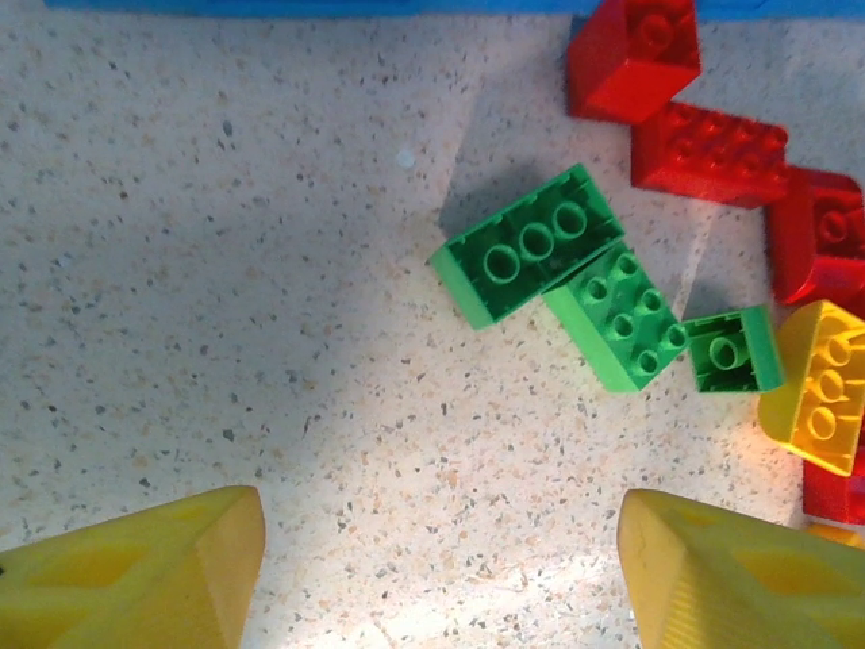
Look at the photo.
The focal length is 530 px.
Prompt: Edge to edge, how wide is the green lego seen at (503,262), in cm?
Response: Around 3.1 cm across.

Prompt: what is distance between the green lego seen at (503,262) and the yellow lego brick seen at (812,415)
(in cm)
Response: They're about 14.0 cm apart.

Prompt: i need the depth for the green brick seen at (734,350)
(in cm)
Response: Around 20.1 cm.

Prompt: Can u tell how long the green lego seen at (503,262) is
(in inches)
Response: 2.6 in.

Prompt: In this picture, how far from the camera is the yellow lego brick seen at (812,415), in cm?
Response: Approximately 20.6 cm.

